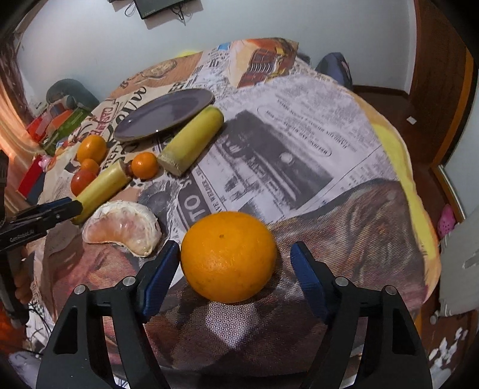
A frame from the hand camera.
Operator: Check whether the width of the large orange seen at <229, 256> is under 0.09 m. (Y/N)
Robot: Y.
Operator: Of the newspaper-print cloth seen at <299, 134> and the large orange seen at <229, 256>, which one is farther from the camera?
Robot: The newspaper-print cloth.
